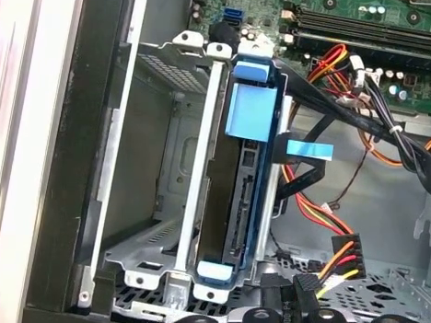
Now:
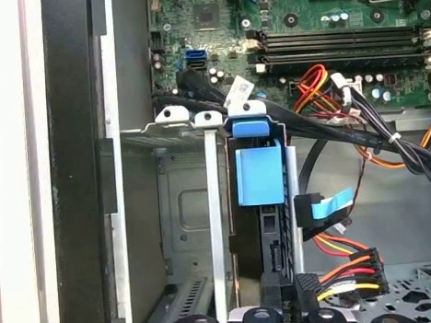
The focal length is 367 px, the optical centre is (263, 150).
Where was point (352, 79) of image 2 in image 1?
[372, 70]
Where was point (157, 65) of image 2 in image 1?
[196, 15]
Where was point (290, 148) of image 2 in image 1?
[287, 98]
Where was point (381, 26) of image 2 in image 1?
[415, 28]
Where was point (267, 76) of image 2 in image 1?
[294, 50]
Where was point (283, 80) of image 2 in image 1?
[307, 56]
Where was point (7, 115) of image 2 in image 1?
[53, 31]
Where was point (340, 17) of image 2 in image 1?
[377, 11]
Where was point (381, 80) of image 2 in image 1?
[401, 78]
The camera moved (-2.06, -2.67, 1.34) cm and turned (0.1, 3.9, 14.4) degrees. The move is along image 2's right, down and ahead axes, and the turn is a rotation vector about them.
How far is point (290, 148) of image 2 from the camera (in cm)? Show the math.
Match in image 1: (287, 98)
Lens distortion: small
With the camera's turn undone = (287, 98) rotated by (-0.1, -3.9, -14.4) degrees = (249, 97)
Shift in y = 97 − 148 = -51 px
Pixels from centre = 97 − 150 = -53 px
Depth = (focal length × move down − pixels from centre × move ahead) ÷ shift = (367 × (-2.67) − (-53) × 1.34) ÷ (-51) = (-979.89 − (-71.02)) ÷ (-51) = -908.87 ÷ (-51) = 17.8 cm
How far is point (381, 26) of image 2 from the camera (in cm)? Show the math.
Match in image 1: (415, 28)
Lens distortion: small
With the camera's turn undone = (415, 28) rotated by (-0.1, -3.9, -14.4) degrees = (353, 1)
Shift in x = 353 − 381 = -28 px
Pixels from centre = 353 − 263 = 90 px
Depth = (focal length × move right − pixels from centre × move ahead) ÷ shift = (367 × (-2.06) − 90 × 1.34) ÷ (-28) = (-756.02 − 120.6) ÷ (-28) = -876.62 ÷ (-28) = 31.3 cm
